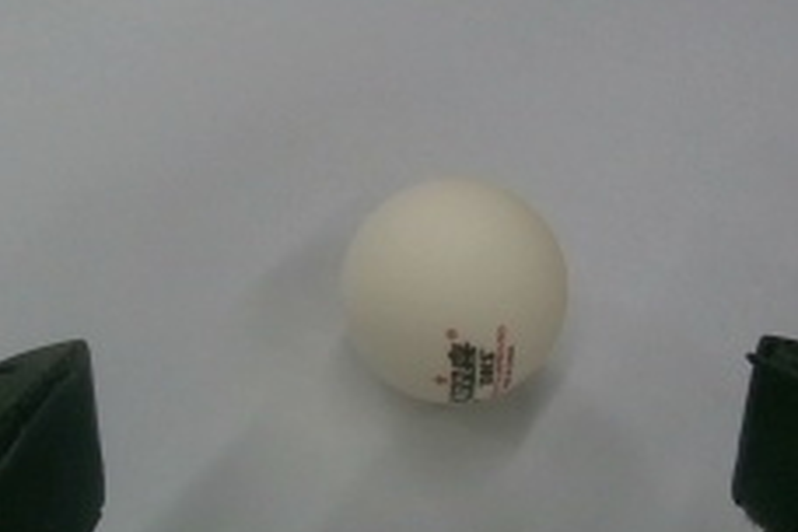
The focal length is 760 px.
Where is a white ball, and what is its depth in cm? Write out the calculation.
Pixel: (456, 288)
Edge pixels: (341, 290), (565, 290)
Apparent span = 565 - 341 = 224 px
Actual span ~ 3.8 cm
Depth = focal length * actual span / apparent span = 760 * 3.8 / 224 = 12.9 cm
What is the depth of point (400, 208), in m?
0.127
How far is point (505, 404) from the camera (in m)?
0.149
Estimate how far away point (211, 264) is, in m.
0.160
